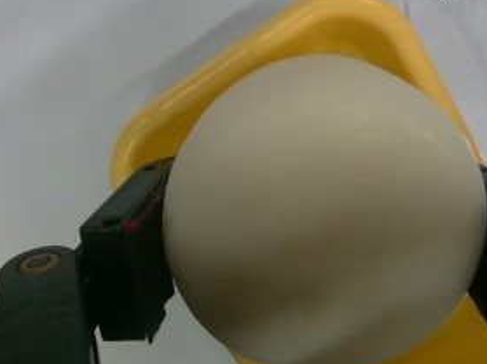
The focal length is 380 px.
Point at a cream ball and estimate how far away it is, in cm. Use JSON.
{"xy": [325, 201], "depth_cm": 7.0}
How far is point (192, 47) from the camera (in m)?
0.133
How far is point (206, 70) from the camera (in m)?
0.097
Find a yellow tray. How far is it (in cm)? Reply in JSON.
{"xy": [342, 21], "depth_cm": 9.6}
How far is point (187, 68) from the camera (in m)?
0.135
